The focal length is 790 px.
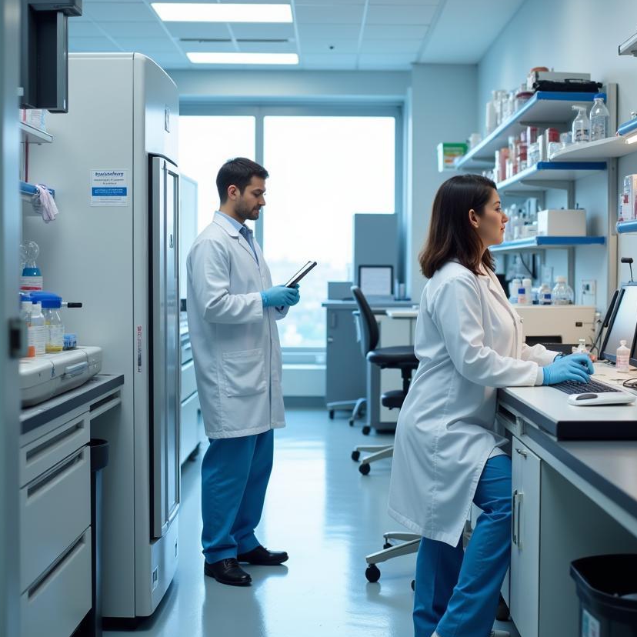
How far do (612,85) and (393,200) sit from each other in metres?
3.69

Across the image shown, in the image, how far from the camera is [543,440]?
1.82m

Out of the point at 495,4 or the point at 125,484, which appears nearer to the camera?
the point at 125,484

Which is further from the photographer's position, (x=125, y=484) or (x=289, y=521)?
(x=289, y=521)

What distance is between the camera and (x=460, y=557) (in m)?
2.30

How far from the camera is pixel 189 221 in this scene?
5.06 meters

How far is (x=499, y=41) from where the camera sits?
18.1ft

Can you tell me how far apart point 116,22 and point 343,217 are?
249 centimetres

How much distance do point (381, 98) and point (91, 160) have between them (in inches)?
183

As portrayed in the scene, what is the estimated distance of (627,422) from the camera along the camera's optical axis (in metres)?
1.68

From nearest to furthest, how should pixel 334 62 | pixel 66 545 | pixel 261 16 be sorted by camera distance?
pixel 66 545, pixel 261 16, pixel 334 62

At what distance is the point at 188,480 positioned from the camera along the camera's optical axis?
4.32 meters

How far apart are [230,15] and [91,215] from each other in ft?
10.6

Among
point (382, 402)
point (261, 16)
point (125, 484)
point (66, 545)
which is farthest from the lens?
point (261, 16)

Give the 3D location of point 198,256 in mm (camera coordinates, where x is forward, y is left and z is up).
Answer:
(2778, 419, 215)

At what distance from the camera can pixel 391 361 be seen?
13.8 feet

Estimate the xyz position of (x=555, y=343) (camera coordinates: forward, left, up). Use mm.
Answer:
(3290, -988, -104)

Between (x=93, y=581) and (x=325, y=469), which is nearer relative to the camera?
(x=93, y=581)

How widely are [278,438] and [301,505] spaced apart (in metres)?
1.52

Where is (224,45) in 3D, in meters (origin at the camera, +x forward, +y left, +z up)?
(5.84, 0.69, 1.99)

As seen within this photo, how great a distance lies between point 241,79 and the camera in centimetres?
658

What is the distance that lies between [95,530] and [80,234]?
2.88 ft

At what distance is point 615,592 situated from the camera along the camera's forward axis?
1822mm
